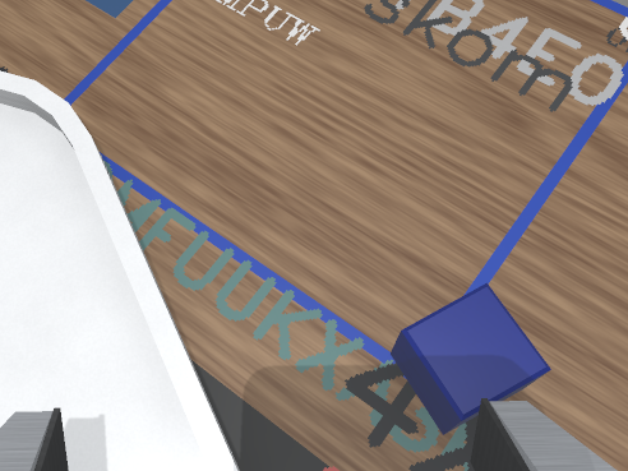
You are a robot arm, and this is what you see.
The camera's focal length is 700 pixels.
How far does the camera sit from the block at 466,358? 16.5 cm
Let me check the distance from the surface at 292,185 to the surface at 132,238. 5.1 cm
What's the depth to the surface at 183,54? 22.9 cm
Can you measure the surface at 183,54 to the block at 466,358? 13.3 cm
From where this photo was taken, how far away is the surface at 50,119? 20.9 cm
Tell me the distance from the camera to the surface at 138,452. 17.5 cm
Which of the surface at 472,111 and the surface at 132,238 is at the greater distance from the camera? the surface at 472,111
